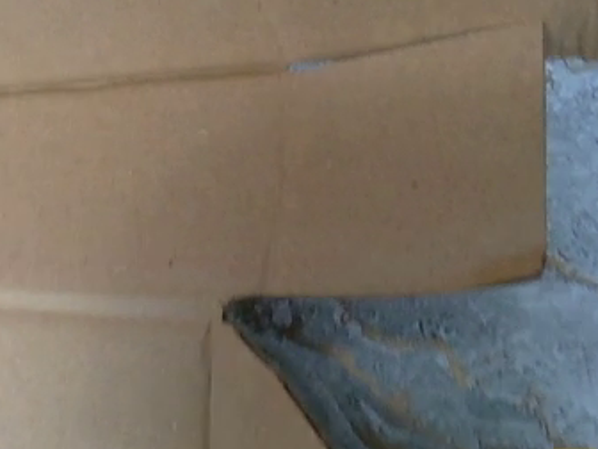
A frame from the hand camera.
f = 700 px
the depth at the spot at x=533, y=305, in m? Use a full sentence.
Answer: From the viewpoint of this photo, the spot at x=533, y=305 is 0.150 metres away.
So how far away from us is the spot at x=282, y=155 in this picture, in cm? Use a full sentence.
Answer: From the lens, the spot at x=282, y=155 is about 16.7 centimetres away.
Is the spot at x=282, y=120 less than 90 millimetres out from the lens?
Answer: Nope
